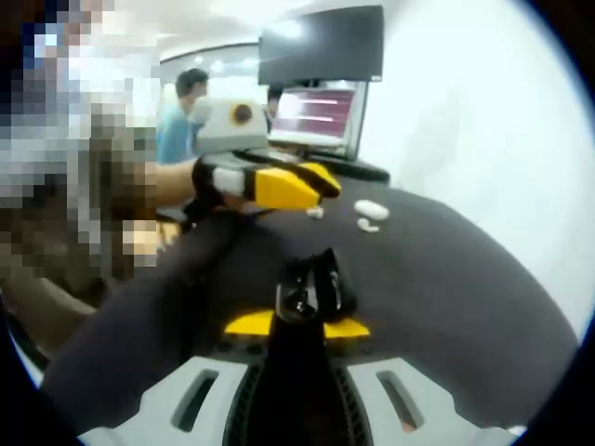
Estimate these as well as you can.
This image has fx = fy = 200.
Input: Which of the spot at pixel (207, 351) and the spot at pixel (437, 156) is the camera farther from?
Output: The spot at pixel (437, 156)
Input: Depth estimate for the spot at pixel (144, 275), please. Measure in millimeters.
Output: 127 mm
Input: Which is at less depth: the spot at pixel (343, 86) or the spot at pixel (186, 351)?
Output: The spot at pixel (186, 351)
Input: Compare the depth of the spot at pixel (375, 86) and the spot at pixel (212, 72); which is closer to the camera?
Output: The spot at pixel (375, 86)
